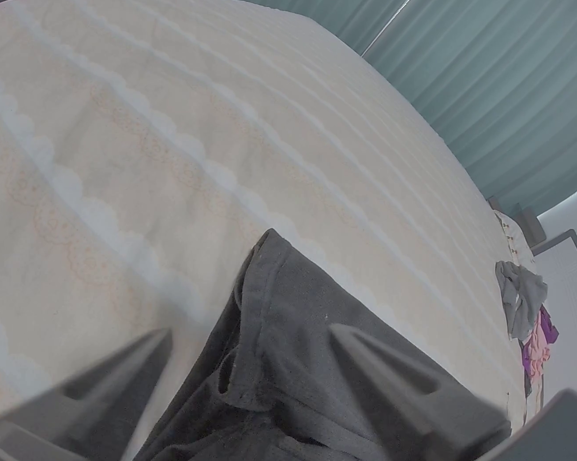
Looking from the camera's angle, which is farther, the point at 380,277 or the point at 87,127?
the point at 380,277

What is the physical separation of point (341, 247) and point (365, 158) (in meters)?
0.16

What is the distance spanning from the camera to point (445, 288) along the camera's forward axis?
0.904 ft

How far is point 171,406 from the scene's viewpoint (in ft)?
0.25

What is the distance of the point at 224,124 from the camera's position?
0.17 m

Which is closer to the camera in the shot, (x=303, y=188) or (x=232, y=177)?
(x=232, y=177)

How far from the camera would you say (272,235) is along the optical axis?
14.8 centimetres

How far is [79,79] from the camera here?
10.6 cm

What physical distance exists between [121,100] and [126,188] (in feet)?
0.26

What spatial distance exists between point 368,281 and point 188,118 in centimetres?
19.4

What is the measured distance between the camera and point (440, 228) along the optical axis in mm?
350

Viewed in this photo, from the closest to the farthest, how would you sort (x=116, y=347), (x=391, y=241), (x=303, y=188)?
(x=116, y=347) < (x=303, y=188) < (x=391, y=241)

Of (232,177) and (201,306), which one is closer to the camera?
(201,306)

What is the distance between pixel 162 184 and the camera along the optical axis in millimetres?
119

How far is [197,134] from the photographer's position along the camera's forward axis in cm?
14.9

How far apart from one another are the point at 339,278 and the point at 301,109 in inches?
7.85

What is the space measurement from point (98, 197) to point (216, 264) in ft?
0.24

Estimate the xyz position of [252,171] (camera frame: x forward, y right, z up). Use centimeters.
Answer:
(16.5, -2.7, 4.4)

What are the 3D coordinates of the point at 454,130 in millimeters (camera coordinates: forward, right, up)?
(1199, 1049, 592)

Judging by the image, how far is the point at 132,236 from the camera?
98 millimetres

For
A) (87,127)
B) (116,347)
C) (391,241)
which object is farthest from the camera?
(391,241)

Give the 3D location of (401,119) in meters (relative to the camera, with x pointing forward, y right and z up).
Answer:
(0.563, 0.316, 0.295)

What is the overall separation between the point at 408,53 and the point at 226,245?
1.50 metres
